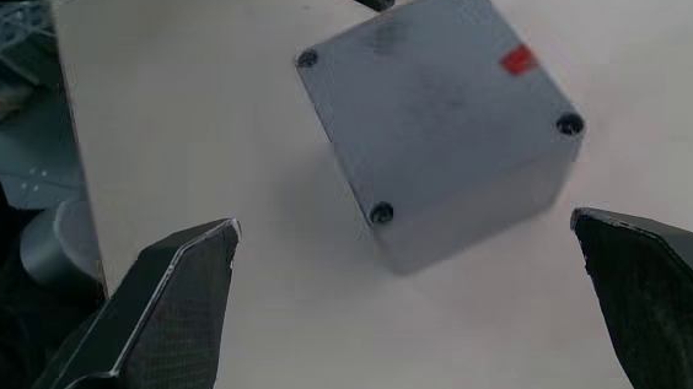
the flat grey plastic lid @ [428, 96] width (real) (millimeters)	72
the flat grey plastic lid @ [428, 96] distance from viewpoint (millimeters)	154
